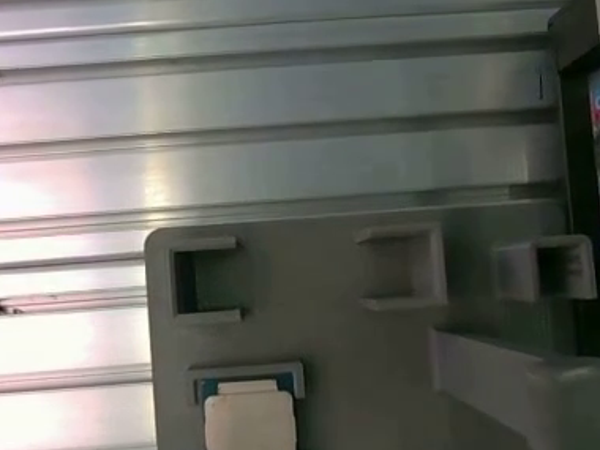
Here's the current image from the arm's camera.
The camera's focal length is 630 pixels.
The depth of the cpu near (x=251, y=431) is 30 centimetres.
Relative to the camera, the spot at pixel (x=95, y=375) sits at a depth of 31 centimetres.
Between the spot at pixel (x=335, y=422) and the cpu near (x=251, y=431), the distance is 4 centimetres.
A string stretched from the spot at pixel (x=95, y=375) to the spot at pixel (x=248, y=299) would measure 9 centimetres.
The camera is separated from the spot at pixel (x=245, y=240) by 32 centimetres.
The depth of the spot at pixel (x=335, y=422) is 31 centimetres.
